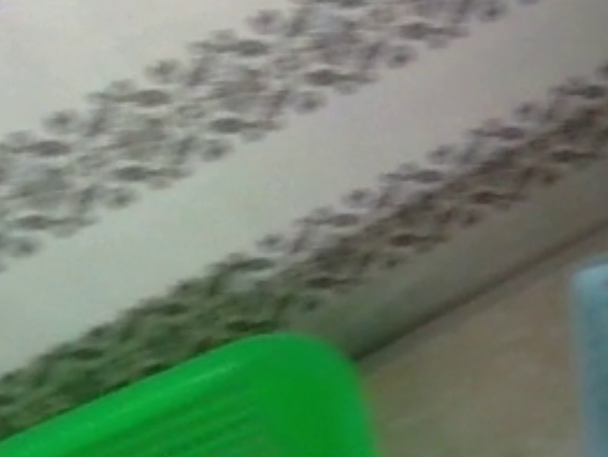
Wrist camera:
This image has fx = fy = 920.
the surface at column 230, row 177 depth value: 54.4 centimeters
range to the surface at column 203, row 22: 48.7 centimeters
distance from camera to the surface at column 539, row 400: 52.8 centimeters
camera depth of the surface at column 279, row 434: 53.5 centimeters
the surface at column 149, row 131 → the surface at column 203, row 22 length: 7.0 centimeters
